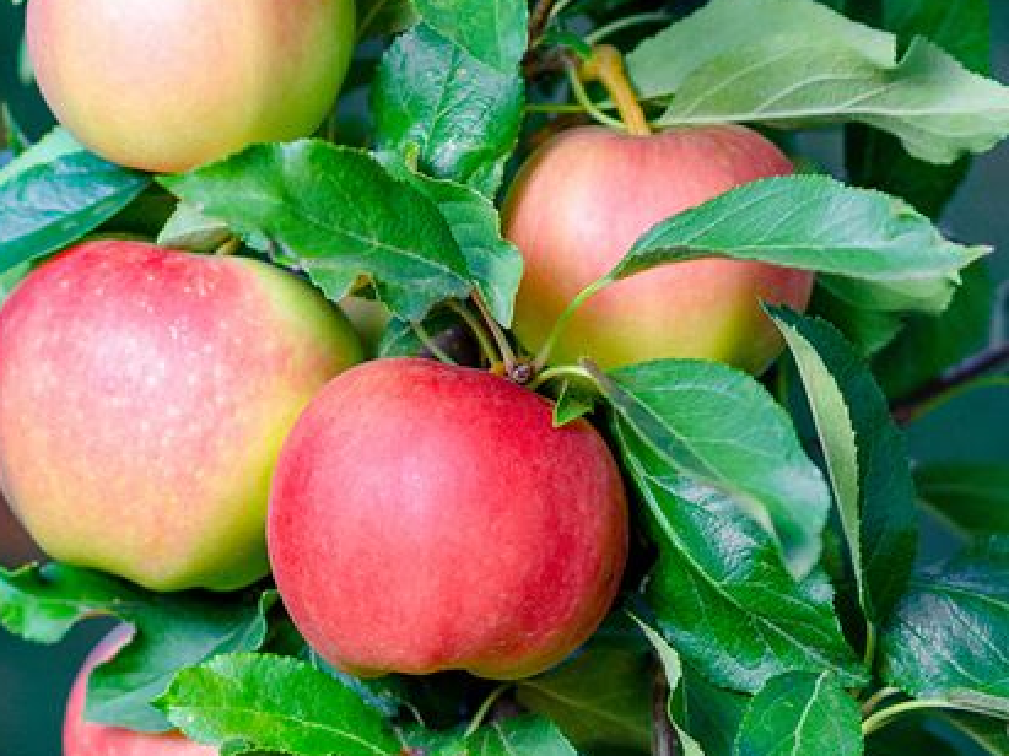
Can you measure the green leaf at (813, 241) to the apple cluster at (335, 487) (centimeters)? Answer in JSON. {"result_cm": 11}
Give me the depth of the green leaf at (813, 241). In centimeters, please. Answer in JSON. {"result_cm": 58}
Is the apple cluster at (335, 487) out past 95 cm from the camera? Answer in JSON. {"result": false}
